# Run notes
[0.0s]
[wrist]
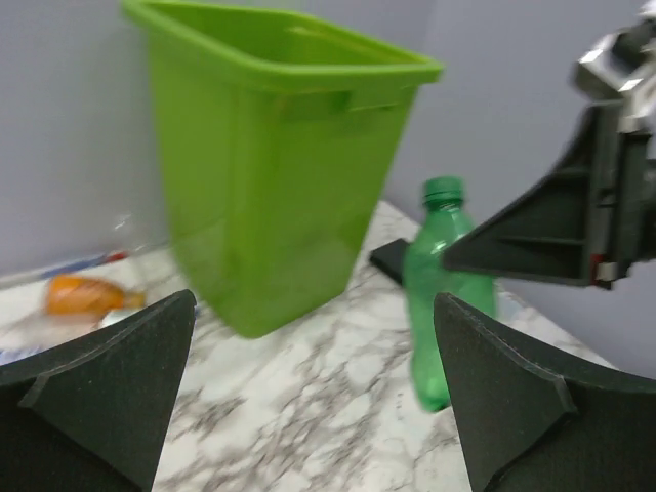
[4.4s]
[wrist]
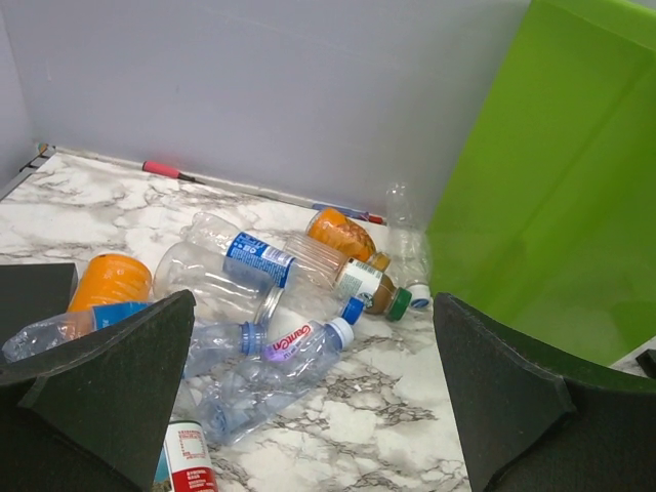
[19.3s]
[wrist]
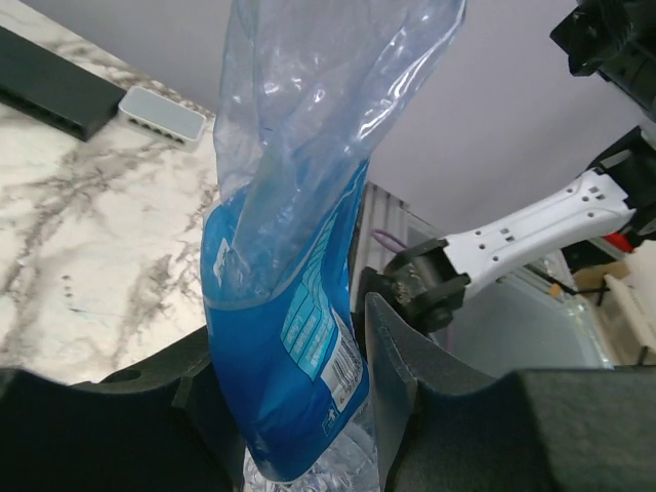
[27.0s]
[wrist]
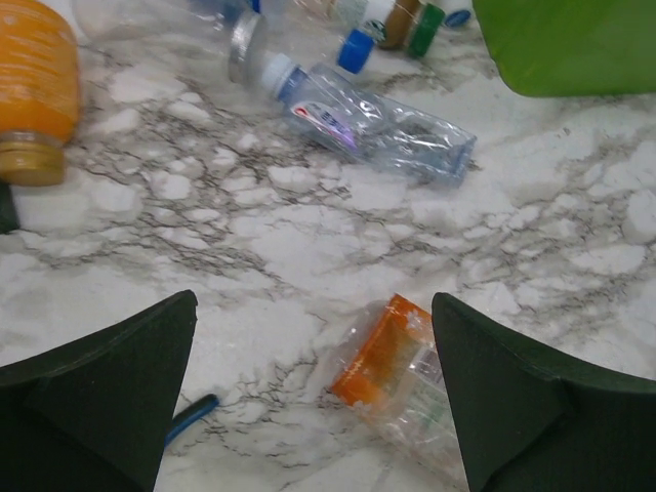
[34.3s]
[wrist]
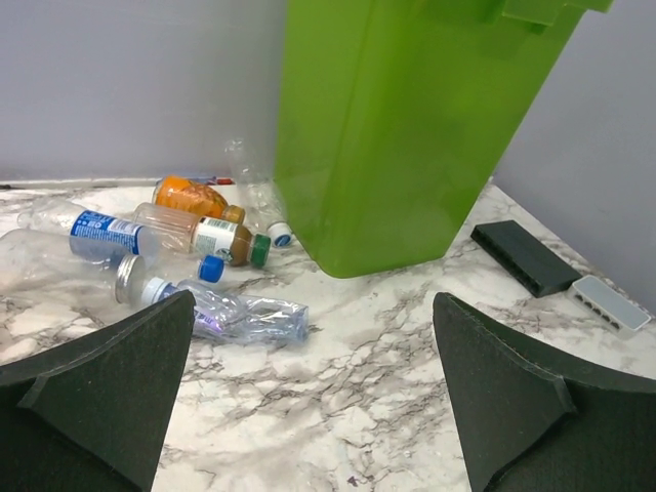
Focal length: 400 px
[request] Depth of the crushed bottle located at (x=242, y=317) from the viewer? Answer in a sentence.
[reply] The range from the camera to the crushed bottle located at (x=242, y=317) is 43.7 cm.
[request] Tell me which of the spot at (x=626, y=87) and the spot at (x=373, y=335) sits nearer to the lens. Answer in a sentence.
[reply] Of the spot at (x=373, y=335) and the spot at (x=626, y=87), the one nearer the lens is the spot at (x=373, y=335).
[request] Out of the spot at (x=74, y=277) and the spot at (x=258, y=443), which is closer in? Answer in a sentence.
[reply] Of the two, the spot at (x=74, y=277) and the spot at (x=258, y=443), the one nearest the camera is the spot at (x=258, y=443).
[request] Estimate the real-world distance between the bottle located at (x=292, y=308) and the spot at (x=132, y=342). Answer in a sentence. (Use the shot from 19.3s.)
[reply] As the crow flies, the bottle located at (x=292, y=308) to the spot at (x=132, y=342) is 33.1 cm.
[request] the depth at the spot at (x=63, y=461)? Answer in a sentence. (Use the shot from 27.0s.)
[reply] The camera sees the spot at (x=63, y=461) at a depth of 7.5 cm.
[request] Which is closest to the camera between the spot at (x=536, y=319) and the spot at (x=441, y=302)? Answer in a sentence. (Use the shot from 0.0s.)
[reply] Depth-wise, of the spot at (x=536, y=319) and the spot at (x=441, y=302), the nearer is the spot at (x=441, y=302).
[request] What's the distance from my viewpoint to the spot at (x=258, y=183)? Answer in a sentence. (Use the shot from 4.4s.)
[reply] From where the picture was taken, the spot at (x=258, y=183) is about 66.7 cm away.
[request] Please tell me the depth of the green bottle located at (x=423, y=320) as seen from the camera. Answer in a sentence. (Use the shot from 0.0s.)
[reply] The camera is separated from the green bottle located at (x=423, y=320) by 27.4 cm.
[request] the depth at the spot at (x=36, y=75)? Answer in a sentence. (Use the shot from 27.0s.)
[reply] The distance from the camera to the spot at (x=36, y=75) is 26.2 cm.
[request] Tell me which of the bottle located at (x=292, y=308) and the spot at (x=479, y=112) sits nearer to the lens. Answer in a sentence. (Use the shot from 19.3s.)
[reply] Between the bottle located at (x=292, y=308) and the spot at (x=479, y=112), the one more in the foreground is the bottle located at (x=292, y=308).
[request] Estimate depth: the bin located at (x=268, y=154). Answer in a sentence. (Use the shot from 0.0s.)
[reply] The depth at the bin located at (x=268, y=154) is 39.2 cm.
